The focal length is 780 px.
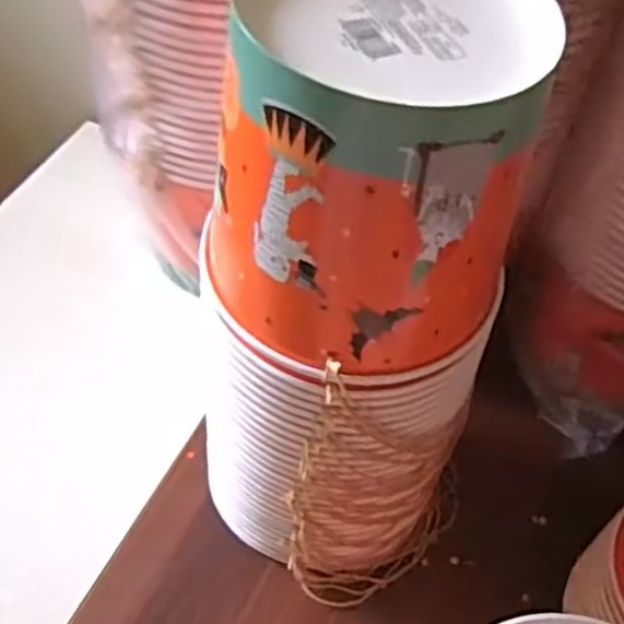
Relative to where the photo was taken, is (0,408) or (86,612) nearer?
(86,612)

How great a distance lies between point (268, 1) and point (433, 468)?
0.903 feet

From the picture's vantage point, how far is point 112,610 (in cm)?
50.3

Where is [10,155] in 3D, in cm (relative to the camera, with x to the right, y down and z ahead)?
(-46.1, -22.3, 126.3)

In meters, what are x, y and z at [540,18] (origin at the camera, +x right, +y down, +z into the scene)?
(0.092, -0.114, 0.346)

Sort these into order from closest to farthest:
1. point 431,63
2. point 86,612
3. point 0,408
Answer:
point 431,63, point 86,612, point 0,408

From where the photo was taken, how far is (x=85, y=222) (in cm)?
77.8

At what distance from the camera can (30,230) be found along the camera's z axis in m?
0.761

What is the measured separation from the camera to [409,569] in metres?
0.536

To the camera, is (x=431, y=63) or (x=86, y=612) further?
(x=86, y=612)

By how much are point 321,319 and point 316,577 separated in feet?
0.797

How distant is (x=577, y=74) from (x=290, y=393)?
0.852ft

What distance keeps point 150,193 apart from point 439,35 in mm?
330

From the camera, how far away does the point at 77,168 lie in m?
0.803

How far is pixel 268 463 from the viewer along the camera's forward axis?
0.452 meters

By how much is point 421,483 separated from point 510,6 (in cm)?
26.7

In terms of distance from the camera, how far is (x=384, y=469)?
1.452 ft

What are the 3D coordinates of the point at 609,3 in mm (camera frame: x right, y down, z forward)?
(163, -162, 471)

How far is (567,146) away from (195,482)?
348 millimetres

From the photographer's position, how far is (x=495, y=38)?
13.51 inches

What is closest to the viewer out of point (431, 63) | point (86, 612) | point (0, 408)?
point (431, 63)

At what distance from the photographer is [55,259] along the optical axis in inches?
29.73

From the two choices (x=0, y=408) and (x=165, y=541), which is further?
(x=0, y=408)
